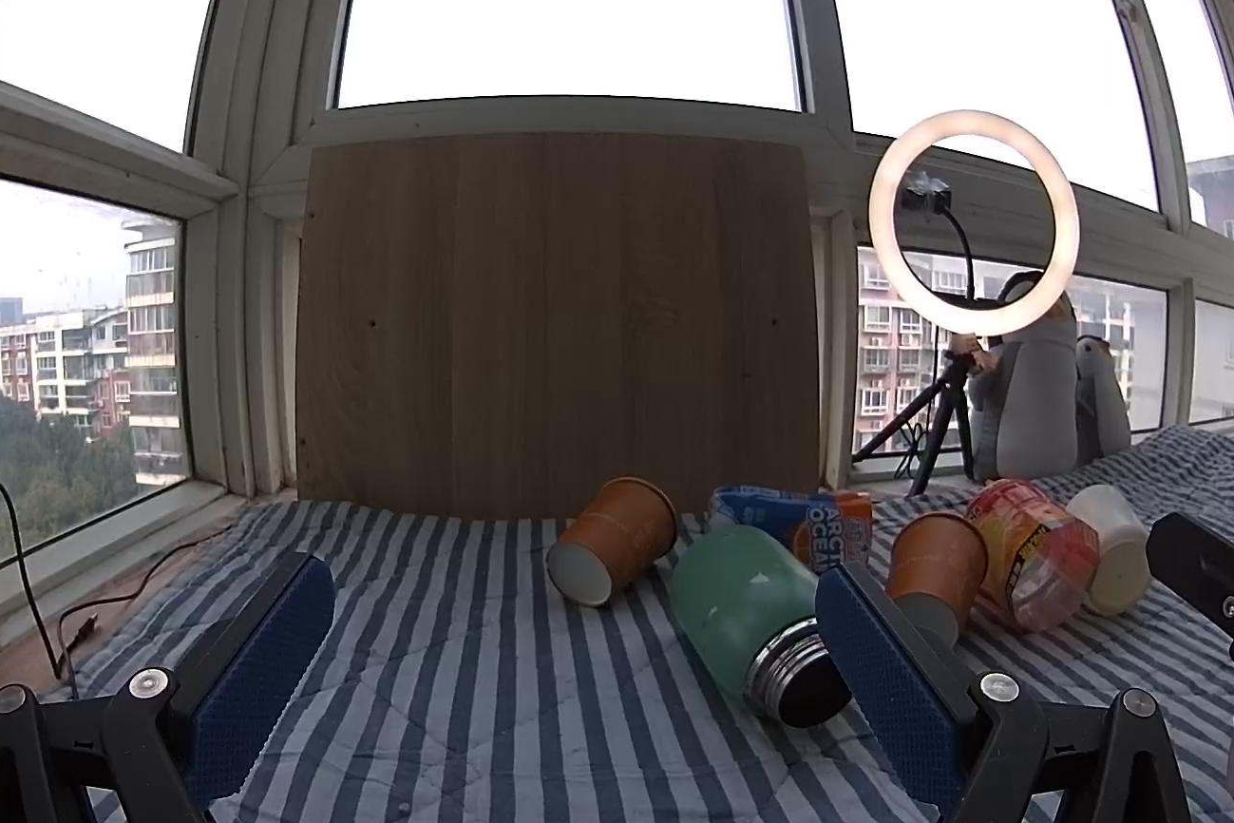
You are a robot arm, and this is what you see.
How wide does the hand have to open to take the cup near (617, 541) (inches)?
2.5 inches or so.
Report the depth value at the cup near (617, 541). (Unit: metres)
0.383 metres.
